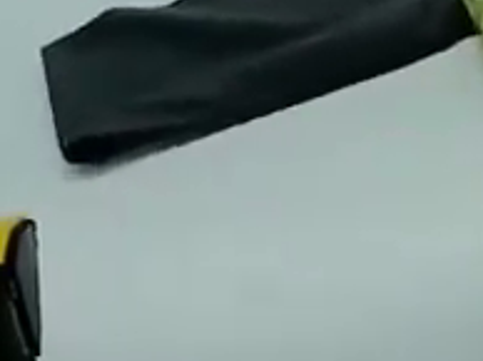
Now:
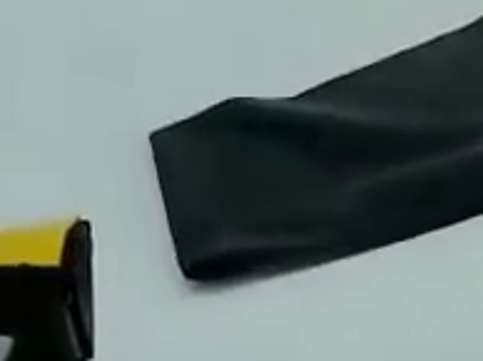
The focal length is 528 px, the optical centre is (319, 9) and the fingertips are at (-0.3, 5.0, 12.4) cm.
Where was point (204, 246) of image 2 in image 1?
[84, 130]
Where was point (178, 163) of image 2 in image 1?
[64, 69]
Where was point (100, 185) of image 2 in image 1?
[2, 101]
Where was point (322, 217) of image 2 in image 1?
[194, 101]
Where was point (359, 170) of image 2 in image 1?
[230, 59]
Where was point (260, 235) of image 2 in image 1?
[136, 118]
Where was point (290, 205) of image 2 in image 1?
[164, 94]
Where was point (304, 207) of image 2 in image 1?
[178, 94]
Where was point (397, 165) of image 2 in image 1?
[265, 52]
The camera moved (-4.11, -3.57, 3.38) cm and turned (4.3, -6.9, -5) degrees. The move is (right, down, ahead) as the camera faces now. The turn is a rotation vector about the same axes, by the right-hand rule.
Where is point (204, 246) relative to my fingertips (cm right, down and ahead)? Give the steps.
Match in image 1: (84, 130)
Lens distortion: too large to triangulate
Depth ≈ 22.1 cm
Right of the camera ≈ -5.3 cm
Down from the camera ≈ 10.9 cm
Offset = (right, down, depth) − fingertips = (-5.3, 10.9, 22.1) − (-0.3, 5.0, 12.4) = (-5.0, 5.9, 9.7) cm
Between the fingers? no
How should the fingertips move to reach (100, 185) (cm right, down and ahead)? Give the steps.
Match in image 1: (2, 101)
Lens distortion: too large to triangulate
Depth ≈ 26.5 cm
Right of the camera ≈ -12.2 cm
Down from the camera ≈ 9.9 cm
Offset = (right, down, depth) − fingertips = (-12.2, 9.9, 26.5) − (-0.3, 5.0, 12.4) = (-11.9, 4.9, 14.1) cm
Between the fingers? no
